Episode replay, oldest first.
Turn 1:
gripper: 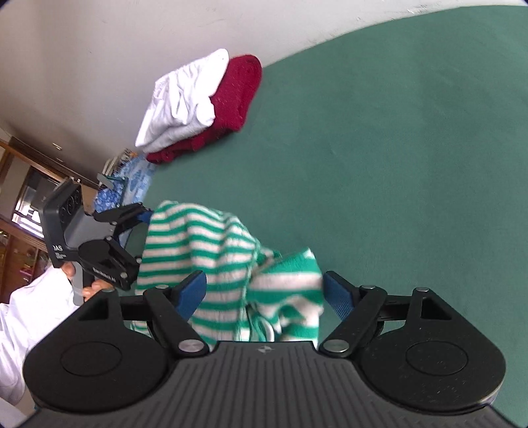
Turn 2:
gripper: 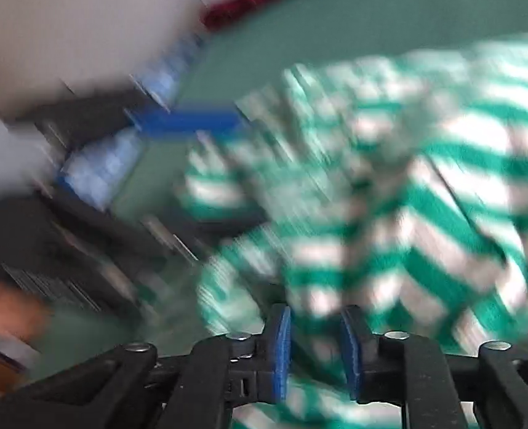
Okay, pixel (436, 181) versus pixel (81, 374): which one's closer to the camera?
Pixel (81, 374).
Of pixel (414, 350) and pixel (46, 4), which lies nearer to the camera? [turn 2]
Pixel (414, 350).
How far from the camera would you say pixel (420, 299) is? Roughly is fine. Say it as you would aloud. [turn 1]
Seven centimetres.
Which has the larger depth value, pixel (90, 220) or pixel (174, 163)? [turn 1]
Pixel (174, 163).
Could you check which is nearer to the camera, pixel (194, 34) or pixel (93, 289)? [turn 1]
Pixel (93, 289).
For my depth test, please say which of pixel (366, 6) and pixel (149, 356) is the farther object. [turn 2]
Pixel (366, 6).
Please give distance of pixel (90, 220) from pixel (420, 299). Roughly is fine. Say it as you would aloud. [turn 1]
Thirty-six centimetres.
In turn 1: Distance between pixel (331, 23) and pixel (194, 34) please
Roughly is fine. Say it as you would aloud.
Twenty-five centimetres.
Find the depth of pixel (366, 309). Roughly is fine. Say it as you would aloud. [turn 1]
Seven centimetres.
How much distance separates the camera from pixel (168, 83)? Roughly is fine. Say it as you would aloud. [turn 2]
Seventy-two centimetres.
